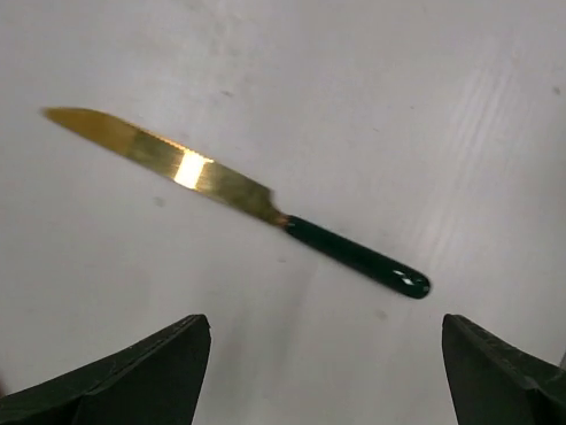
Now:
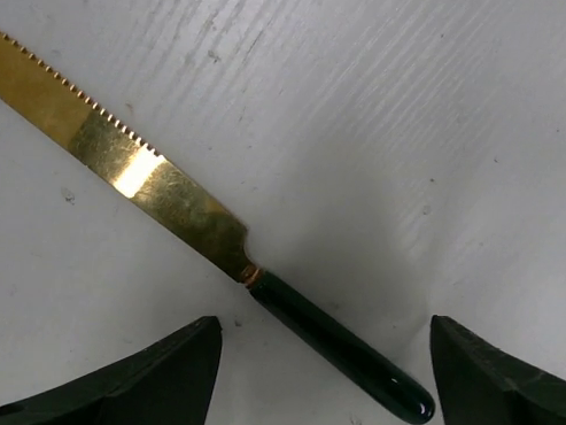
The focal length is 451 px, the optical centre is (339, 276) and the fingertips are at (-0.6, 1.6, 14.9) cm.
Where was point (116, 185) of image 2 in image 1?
[177, 180]
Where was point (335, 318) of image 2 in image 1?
[346, 237]
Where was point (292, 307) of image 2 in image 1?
[315, 235]
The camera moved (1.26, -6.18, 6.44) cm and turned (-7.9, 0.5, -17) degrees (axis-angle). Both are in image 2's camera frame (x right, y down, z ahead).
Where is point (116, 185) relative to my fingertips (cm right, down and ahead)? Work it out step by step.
Match in image 1: (177, 180)
Lens distortion: small
Without the rotation = (177, 180) rotated by (7.9, -0.5, 17) degrees = (211, 66)
Parallax in y = 66 - 185 = -119 px
Pixels from centre = 66 - 276 = -210 px
Depth = (focal length · move down - pixels from centre · move ahead) / parallax = (451 · (-6.18) - (-210) · 6.44) / (-119) = (-2787.18 - (-1352.4)) / (-119) = -1434.78 / (-119) = 12.1 cm
Right of the camera = (x - centre x) · depth / focal length = (116 - 339) · 12.1 / 451 = -6.0 cm
Down from the camera = (y - centre y) · depth / focal length = (185 - 276) · 12.1 / 451 = -2.4 cm
From the fingertips = (right, down, depth) - fingertips = (-6.0, -2.4, 12.1) - (-0.6, 1.6, 14.9) = (-5.4, -4.0, -2.8) cm
Between the fingers? no
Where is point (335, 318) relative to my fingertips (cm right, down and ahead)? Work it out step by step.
Match in image 1: (346, 237)
Lens distortion: small
Without the rotation = (346, 237) rotated by (7.9, -0.5, 17) degrees = (363, 177)
Parallax in y = 177 - 318 = -141 px
Pixels from centre = 177 - 276 = -99 px
Depth = (focal length · move down - pixels from centre · move ahead) / parallax = (451 · (-6.18) - (-99) · 6.44) / (-141) = (-2787.18 - (-637.56)) / (-141) = -2149.62 / (-141) = 15.2 cm
Right of the camera = (x - centre x) · depth / focal length = (335 - 339) · 15.2 / 451 = -0.1 cm
Down from the camera = (y - centre y) · depth / focal length = (318 - 276) · 15.2 / 451 = 1.4 cm
From the fingertips = (right, down, depth) - fingertips = (-0.1, 1.4, 15.2) - (-0.6, 1.6, 14.9) = (0.5, -0.2, 0.3) cm
Between the fingers? yes
